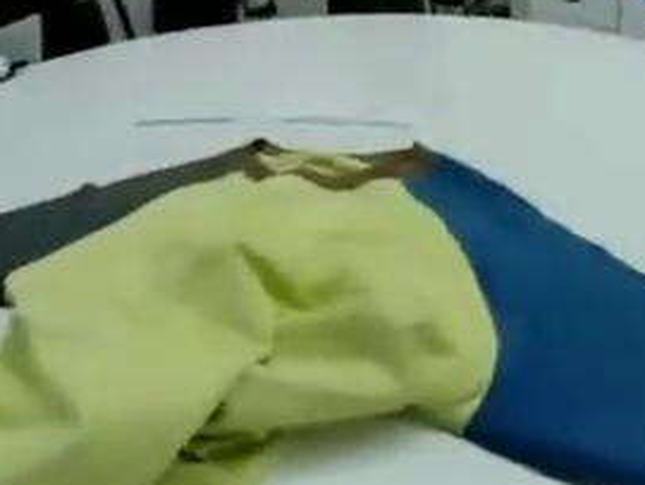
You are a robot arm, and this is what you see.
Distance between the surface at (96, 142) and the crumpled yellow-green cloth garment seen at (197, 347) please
40 centimeters
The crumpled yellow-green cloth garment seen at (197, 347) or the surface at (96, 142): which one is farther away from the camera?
the surface at (96, 142)
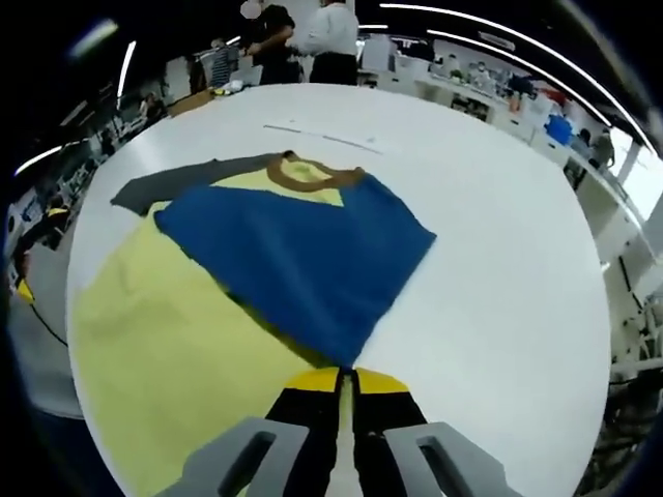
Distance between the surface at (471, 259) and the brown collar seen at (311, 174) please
20 centimeters
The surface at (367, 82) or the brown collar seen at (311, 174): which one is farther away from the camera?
the surface at (367, 82)
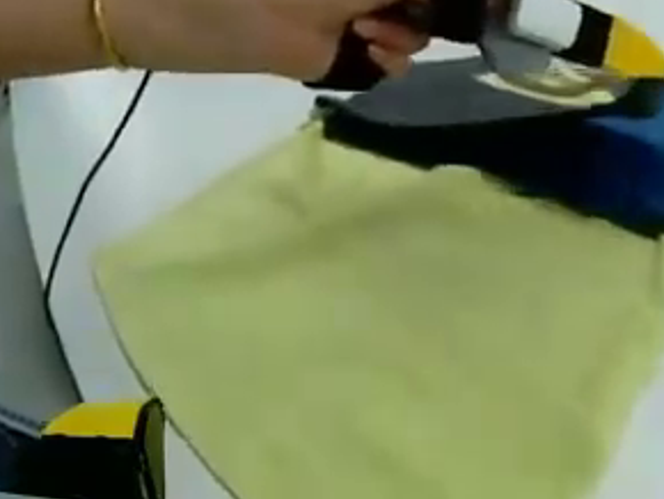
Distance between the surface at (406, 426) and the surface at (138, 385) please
16 centimeters
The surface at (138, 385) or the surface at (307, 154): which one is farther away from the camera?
the surface at (307, 154)
